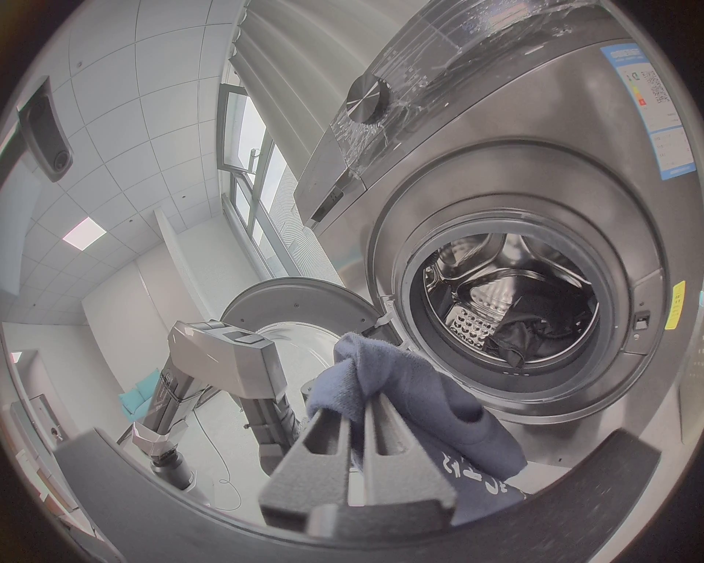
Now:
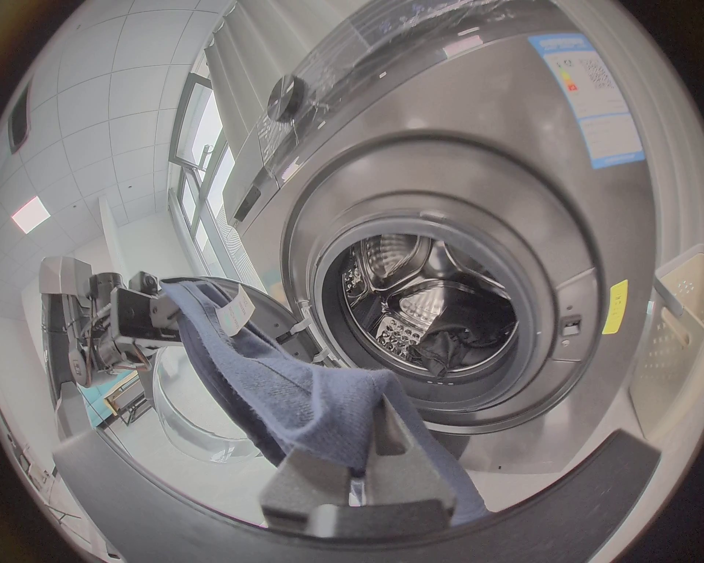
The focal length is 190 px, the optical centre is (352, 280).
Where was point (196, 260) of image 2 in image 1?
[254, 256]
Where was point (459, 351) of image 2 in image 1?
[534, 342]
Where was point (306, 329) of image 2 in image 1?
[389, 322]
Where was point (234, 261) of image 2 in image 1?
[290, 253]
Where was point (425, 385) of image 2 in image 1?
[501, 376]
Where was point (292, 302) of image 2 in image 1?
[374, 296]
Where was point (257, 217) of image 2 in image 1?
[338, 217]
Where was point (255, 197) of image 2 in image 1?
[336, 198]
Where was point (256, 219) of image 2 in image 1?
[338, 219]
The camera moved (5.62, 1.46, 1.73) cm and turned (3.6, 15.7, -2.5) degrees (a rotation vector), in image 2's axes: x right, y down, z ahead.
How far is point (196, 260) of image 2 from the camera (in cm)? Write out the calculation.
Match in image 1: (254, 256)
Lens distortion: too large to triangulate
Estimated depth: about 253.8 cm
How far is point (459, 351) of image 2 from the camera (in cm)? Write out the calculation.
Match in image 1: (534, 342)
Lens distortion: too large to triangulate
Estimated depth: about 34.6 cm
